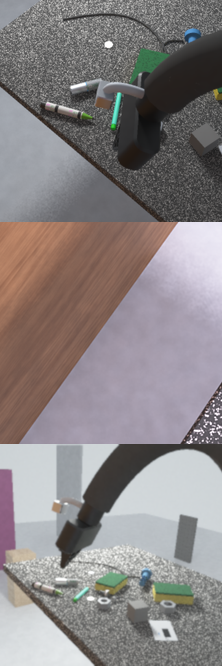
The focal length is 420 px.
Would you say the spot at pixel x=147, y=248 lies more than 48 centimeters from where the camera is?

Yes

The spot at pixel x=56, y=245 — depth? Give it in centimetres. No need to be exact.

68

Which is nearest the camera out of the spot at pixel x=107, y=227 and the spot at pixel x=70, y=440?

spot at pixel x=107, y=227

